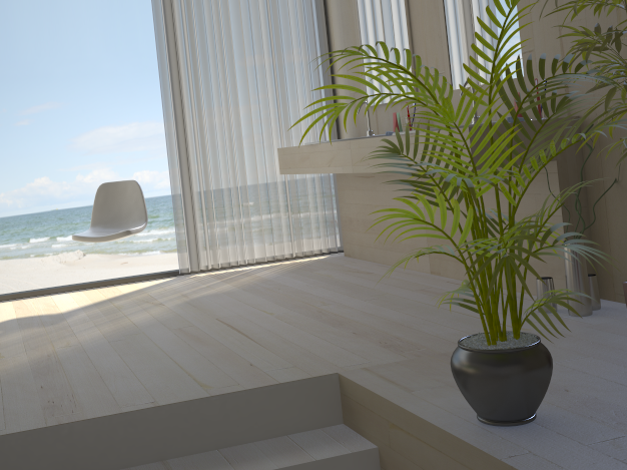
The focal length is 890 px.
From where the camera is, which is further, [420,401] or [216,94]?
[216,94]

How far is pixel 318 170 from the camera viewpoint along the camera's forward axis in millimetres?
5224

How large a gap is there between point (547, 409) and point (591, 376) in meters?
0.34

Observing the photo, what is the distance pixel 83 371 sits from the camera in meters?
3.39

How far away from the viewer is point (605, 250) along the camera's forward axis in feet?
12.4

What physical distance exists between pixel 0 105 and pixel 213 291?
1134 centimetres

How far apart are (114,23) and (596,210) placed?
42.9 feet

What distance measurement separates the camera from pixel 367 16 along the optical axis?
216 inches

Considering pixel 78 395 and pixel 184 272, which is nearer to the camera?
pixel 78 395

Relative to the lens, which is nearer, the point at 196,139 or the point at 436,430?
the point at 436,430

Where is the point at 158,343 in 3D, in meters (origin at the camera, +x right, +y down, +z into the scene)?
(-0.66, 0.46, 3.78)

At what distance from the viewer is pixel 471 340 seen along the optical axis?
2.43 m

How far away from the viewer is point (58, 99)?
15298 mm

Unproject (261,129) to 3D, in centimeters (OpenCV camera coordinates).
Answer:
(-34, -70, 587)

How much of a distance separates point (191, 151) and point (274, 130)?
1.96ft

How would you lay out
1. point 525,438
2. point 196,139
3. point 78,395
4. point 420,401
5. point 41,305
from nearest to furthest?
point 525,438
point 420,401
point 78,395
point 41,305
point 196,139

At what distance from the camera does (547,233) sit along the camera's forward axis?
2368 millimetres

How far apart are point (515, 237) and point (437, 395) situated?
0.71 metres

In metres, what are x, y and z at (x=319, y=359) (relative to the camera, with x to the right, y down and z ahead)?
(0.02, 0.44, 3.25)

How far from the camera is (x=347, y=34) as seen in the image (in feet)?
19.2

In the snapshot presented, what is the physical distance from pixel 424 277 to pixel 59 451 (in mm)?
2590

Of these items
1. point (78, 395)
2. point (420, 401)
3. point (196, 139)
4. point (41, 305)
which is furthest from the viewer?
point (196, 139)

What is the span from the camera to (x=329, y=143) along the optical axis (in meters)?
5.01
